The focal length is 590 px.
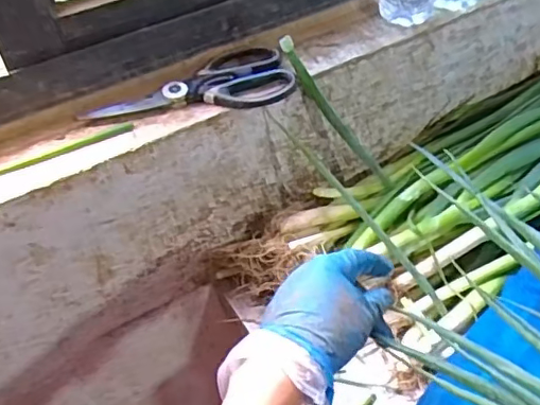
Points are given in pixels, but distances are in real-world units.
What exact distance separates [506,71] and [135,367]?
1.977 feet

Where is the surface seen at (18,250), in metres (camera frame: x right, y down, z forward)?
(-0.218, 0.042, 0.518)

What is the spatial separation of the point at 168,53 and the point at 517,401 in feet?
1.385

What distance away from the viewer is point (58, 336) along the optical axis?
61.1 cm

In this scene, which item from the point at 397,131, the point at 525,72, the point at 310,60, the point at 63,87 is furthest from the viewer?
the point at 525,72

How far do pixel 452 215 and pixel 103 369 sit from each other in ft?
1.418

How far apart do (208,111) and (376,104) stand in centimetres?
21.1

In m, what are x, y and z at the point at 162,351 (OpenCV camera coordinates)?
(-0.132, 0.184, 0.734)

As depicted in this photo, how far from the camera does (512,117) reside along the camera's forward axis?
719 millimetres

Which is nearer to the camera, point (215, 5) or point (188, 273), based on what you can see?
point (215, 5)

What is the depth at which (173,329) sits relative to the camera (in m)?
0.716

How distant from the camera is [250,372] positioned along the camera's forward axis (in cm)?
35.7

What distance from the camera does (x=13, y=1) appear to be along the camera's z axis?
477mm

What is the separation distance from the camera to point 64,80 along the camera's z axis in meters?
0.536

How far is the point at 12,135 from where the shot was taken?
534 millimetres

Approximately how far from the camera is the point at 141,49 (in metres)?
0.560

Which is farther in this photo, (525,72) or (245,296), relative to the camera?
(525,72)

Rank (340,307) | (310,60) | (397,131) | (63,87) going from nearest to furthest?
(340,307) → (63,87) → (310,60) → (397,131)

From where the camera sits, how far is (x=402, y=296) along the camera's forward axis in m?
0.612

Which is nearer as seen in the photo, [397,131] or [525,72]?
[397,131]

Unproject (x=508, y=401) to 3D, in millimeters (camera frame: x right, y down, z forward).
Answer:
(157, 131, 387)

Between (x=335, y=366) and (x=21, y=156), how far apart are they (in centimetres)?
33.5

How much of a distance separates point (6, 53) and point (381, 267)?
0.357 metres
